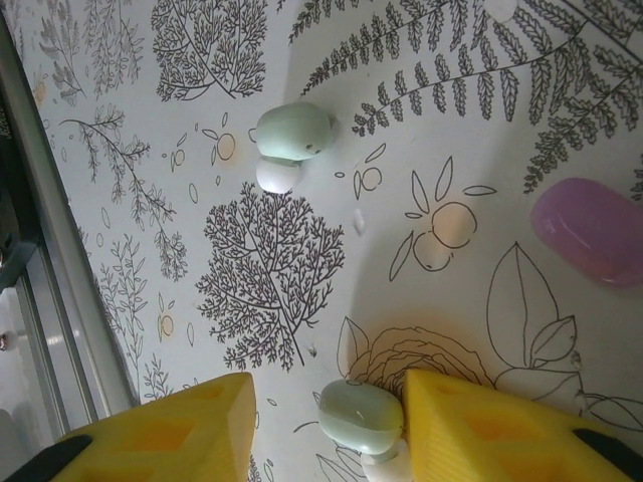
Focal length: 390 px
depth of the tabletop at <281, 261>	12 centimetres.
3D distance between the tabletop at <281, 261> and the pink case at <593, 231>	8 centimetres.
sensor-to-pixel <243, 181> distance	13 centimetres.
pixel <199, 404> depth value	7 centimetres.
